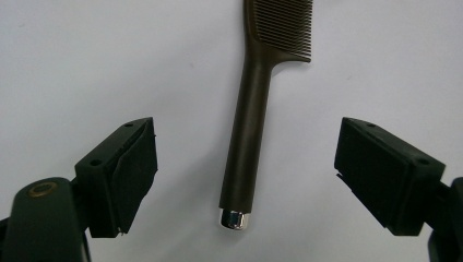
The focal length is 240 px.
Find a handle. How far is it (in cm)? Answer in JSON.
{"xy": [238, 185], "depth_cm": 13.2}
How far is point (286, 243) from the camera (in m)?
0.148
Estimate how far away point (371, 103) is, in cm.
16.8
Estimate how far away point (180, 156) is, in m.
0.151
